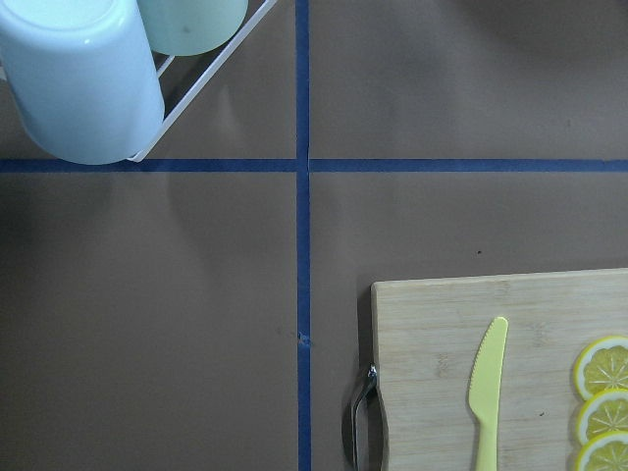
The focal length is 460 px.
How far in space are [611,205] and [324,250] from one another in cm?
22.8

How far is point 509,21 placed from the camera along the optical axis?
34.6 centimetres

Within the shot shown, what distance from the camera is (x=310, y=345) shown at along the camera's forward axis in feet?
1.15

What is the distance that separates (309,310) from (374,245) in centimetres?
7.0

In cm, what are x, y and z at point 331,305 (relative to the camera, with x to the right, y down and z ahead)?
(1.3, 5.2, 35.0)

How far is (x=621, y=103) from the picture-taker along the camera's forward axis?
35.2cm

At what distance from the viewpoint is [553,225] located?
354mm

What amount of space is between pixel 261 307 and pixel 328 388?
3.20 inches

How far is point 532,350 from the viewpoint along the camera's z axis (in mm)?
345

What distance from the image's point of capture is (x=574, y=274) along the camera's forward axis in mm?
345

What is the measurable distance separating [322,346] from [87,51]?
0.822 feet

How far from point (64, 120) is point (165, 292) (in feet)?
0.54

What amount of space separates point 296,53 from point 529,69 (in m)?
0.18

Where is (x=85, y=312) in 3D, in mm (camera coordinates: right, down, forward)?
(-172, 56, 343)

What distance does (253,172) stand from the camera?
0.34 meters

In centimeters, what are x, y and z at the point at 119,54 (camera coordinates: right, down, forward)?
(-8.4, -7.9, 19.7)

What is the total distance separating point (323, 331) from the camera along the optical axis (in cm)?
35.1

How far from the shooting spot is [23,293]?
34.1 cm
